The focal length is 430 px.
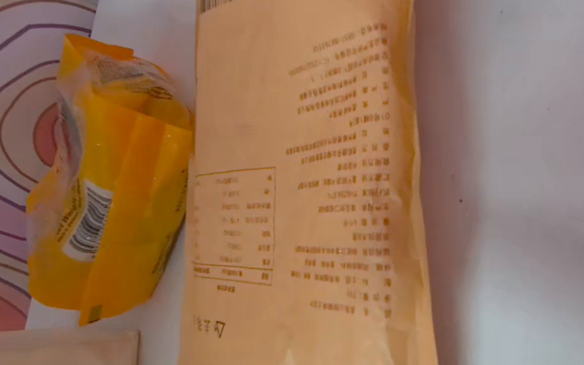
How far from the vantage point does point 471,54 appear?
6.08 inches

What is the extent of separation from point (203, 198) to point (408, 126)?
127mm

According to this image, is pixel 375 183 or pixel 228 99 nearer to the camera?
pixel 375 183

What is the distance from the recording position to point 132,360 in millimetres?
322

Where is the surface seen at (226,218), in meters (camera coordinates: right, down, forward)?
(-0.030, 0.017, 0.221)

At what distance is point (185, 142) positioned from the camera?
0.274m

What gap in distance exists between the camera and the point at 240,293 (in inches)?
8.24

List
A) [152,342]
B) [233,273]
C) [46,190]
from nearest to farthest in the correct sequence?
[233,273] → [152,342] → [46,190]

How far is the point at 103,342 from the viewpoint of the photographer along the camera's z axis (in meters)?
0.318

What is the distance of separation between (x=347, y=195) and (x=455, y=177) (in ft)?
0.134

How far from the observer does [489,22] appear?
15.2 centimetres

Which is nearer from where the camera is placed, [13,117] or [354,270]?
[354,270]

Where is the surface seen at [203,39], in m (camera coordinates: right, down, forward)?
(-0.044, -0.070, 0.248)

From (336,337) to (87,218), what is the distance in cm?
17.6

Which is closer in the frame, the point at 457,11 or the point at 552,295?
the point at 552,295

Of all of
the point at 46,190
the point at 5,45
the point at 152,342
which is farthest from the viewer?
the point at 5,45

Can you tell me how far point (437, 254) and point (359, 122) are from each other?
0.055 meters

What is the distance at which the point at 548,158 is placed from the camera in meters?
0.124

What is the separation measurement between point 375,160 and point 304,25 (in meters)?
0.068

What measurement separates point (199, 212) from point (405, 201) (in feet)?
0.421

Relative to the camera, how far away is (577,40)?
4.88 inches

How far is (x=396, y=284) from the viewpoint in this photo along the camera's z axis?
0.142m

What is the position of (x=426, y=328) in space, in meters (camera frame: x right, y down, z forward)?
(0.045, 0.046, 0.136)
